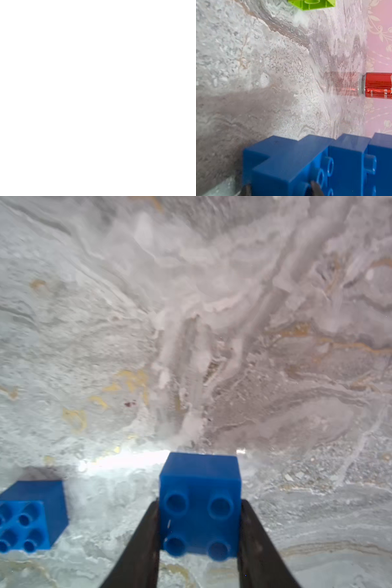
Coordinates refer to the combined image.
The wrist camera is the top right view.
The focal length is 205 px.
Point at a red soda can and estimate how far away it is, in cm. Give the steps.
Location: (387, 85)
Edges: (385, 98), (387, 73)
Size in the image = sqrt((387 - 385)**2 + (98 - 73)**2) = 25 px
True size ~ 6.3 cm
Depth = focal length * true size / size in the image = 205 * 6.3 / 25 = 51.7 cm
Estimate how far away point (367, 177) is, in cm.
12.4
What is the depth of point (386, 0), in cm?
66.5
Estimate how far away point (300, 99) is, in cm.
20.0
